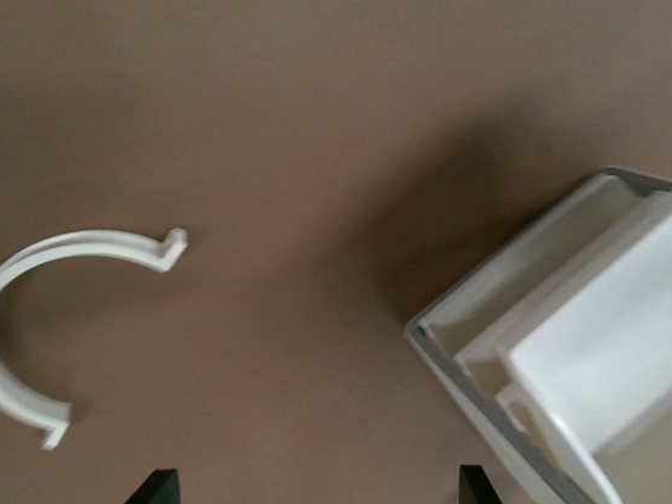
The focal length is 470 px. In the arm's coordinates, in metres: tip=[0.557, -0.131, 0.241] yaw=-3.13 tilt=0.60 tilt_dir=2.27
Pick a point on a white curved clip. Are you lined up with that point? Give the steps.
White curved clip: at (44, 413)
Going straight down, the gripper lands at: (207, 228)
Error right in the image ≈ -0.143 m
Error up in the image ≈ -0.114 m
Image right, in the arm's axes = (cos(yaw), sin(yaw)) = (cos(-3.13), sin(-3.13)) = (-1.000, -0.012)
Image up, in the arm's axes = (-sin(yaw), cos(yaw)) = (0.012, -1.000)
Move = error right · image right + error up · image up = -0.143 · (-1.000, -0.012) + (-0.114) · (0.012, -1.000) = (0.142, 0.116) m
Goal = tip + move = (0.557, -0.131) + (0.142, 0.116) = (0.699, -0.015) m
Length of the move = √(0.142² + 0.116²) = 0.183 m
Lined up (within 0.02 m)? 0.183 ≥ 0.02, so no
